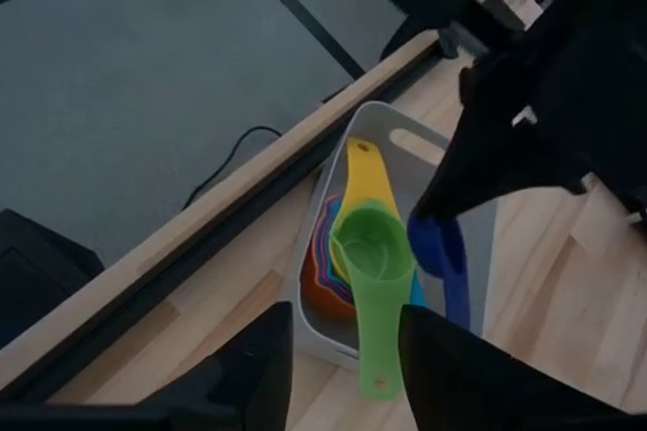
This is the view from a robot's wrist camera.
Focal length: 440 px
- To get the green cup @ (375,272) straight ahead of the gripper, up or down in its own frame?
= down
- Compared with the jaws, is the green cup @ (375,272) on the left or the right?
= right
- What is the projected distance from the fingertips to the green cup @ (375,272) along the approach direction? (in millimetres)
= 185
